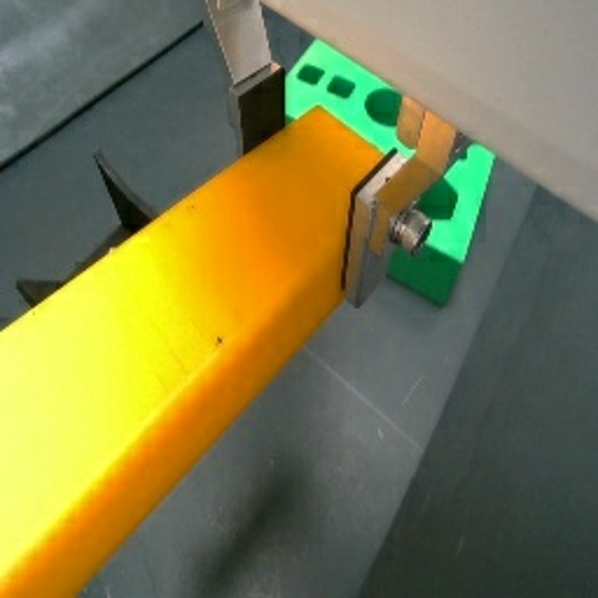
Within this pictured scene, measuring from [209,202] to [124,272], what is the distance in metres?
0.04

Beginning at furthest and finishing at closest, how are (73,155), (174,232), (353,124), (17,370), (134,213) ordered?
(73,155), (353,124), (134,213), (174,232), (17,370)

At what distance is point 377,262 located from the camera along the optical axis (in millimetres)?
135

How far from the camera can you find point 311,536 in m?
0.26

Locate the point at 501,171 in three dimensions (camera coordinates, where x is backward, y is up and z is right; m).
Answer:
(-0.416, 0.110, 0.240)

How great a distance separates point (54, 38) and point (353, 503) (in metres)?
0.52

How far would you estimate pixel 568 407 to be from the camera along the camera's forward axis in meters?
0.22

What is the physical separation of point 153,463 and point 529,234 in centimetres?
38.2

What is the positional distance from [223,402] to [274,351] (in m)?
0.02

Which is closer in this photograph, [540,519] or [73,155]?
[540,519]

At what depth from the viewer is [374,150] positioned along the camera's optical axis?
155mm

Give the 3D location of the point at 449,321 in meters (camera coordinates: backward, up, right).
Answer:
(-0.331, -0.015, 0.143)

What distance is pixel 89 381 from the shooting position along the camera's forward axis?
0.340 ft

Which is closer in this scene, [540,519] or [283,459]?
[540,519]

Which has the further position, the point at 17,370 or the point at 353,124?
the point at 353,124

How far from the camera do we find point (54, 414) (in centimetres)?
9.9

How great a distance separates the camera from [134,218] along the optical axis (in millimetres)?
340

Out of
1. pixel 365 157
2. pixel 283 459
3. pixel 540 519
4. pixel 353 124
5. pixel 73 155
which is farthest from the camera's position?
pixel 73 155

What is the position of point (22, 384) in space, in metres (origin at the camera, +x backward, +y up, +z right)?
(-0.102, -0.018, -0.076)

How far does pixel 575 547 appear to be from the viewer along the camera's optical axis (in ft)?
0.57

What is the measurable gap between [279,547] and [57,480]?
0.19 m

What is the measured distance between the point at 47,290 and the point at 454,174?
0.38 meters

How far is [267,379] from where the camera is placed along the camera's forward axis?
0.14m
